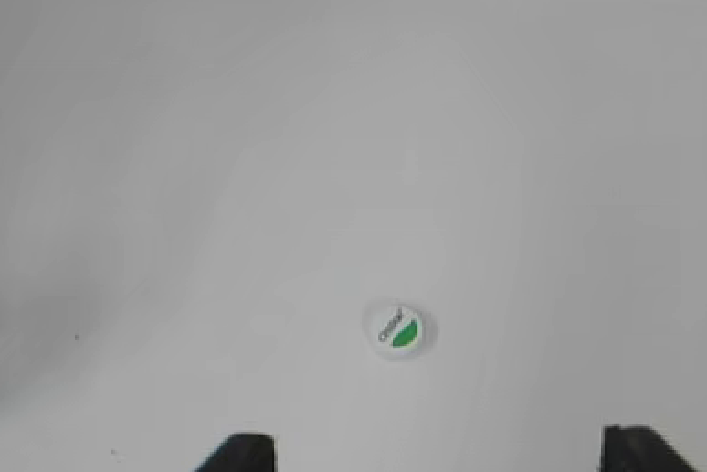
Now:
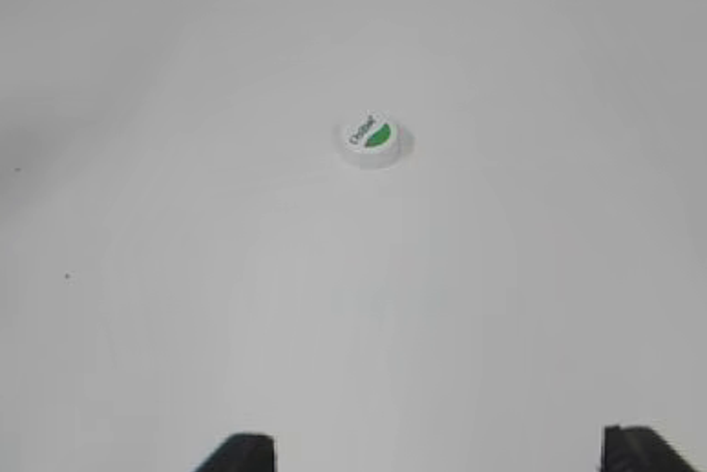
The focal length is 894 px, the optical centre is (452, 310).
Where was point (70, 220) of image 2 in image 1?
[121, 396]
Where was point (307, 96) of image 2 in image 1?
[344, 268]
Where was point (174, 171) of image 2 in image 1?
[216, 348]
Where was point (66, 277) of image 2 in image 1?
[116, 461]
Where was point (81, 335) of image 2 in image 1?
out of view
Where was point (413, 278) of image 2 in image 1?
out of view
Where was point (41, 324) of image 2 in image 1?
out of view
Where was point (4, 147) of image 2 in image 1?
[64, 306]
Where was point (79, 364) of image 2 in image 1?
out of view
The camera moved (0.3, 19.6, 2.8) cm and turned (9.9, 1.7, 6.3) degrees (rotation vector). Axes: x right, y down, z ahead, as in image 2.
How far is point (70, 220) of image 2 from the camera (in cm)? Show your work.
In image 1: (121, 396)
Lens distortion: small
Without the rotation = (121, 396) rotated by (-9.9, -1.7, -6.3) degrees = (99, 598)
Shift in y = 598 - 220 = 378 px
Pixels from centre = 598 - 310 = 288 px
Depth = (focal length · move down - pixels from centre · move ahead) / shift = (894 · 19.6 - 288 · 2.8) / 378 = (17522.4 - 806.4) / 378 = 16716 / 378 = 44.2 cm
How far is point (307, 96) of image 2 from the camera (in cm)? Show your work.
In image 1: (344, 268)
Lens distortion: small
Without the rotation = (344, 268) rotated by (-9.9, -1.7, -6.3) degrees = (321, 437)
Shift in y = 437 - 96 = 341 px
Pixels from centre = 437 - 310 = 127 px
Depth = (focal length · move down - pixels from centre · move ahead) / shift = (894 · 19.6 - 127 · 2.8) / 341 = (17522.4 - 355.6) / 341 = 17166.8 / 341 = 50.3 cm
